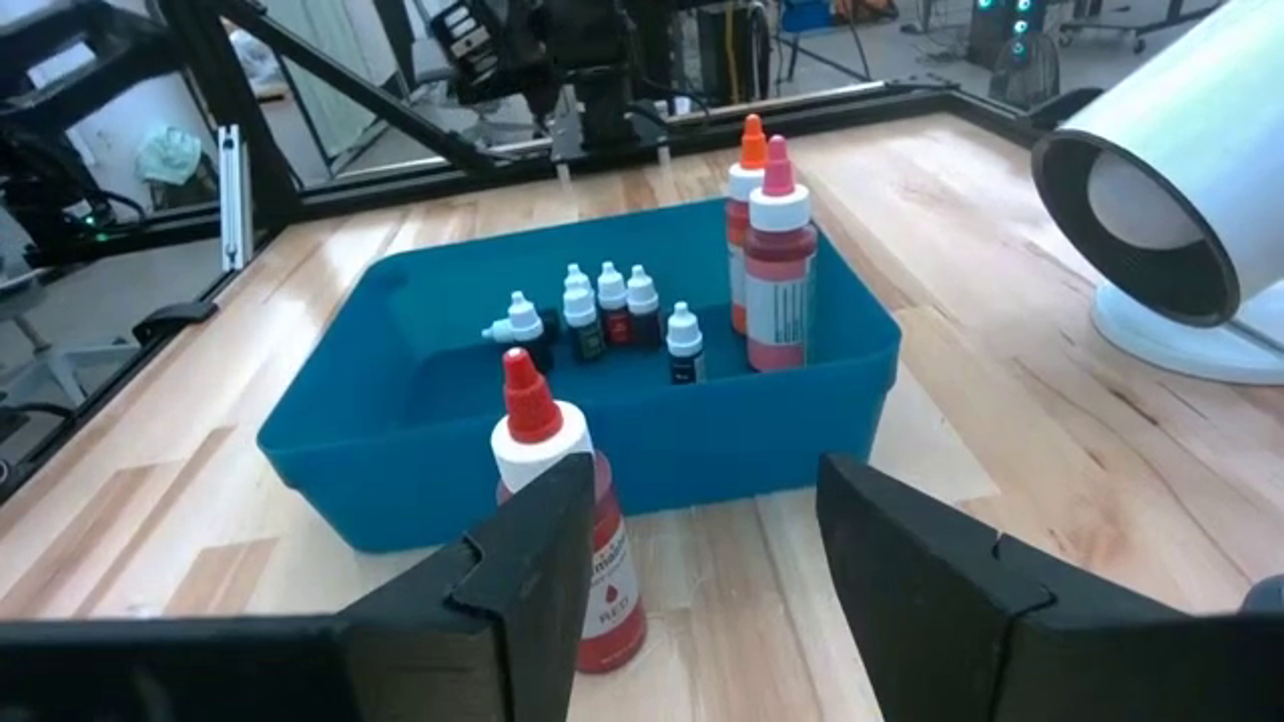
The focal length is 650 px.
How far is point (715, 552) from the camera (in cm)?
26.0
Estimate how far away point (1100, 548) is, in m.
0.237
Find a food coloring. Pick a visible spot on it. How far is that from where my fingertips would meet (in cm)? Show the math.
Where the fingertips would meet: at (707, 475), depth ≈ 10.9 cm
Food coloring: at (779, 271), depth ≈ 30.7 cm
Ahead = object depth - fingertip depth = 30.7 - 10.9 = 19.8 cm
Right of the fingertips ≈ 5.3 cm
Down from the fingertips ≈ -6.2 cm
Straight-line distance = √(ahead² + right² + down²) = √(19.8² + 5.3² + (-6.2)²) = 21.4 cm
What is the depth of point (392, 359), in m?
0.381
